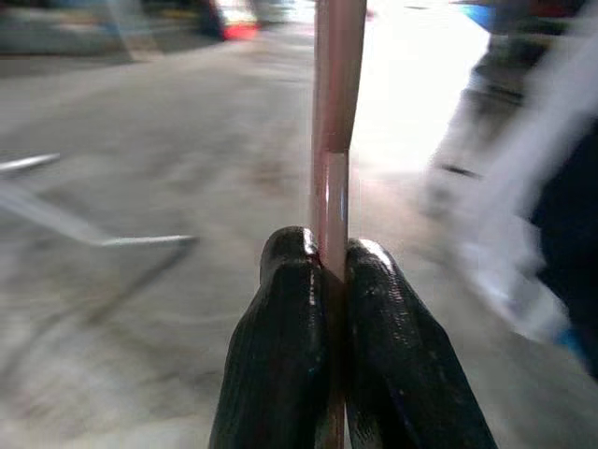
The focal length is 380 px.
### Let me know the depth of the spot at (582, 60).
32.1in

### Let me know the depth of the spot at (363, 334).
2.5in

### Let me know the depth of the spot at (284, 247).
3.3in

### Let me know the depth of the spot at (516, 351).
36.2in

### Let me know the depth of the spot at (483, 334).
36.9in

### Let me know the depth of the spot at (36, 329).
32.5in

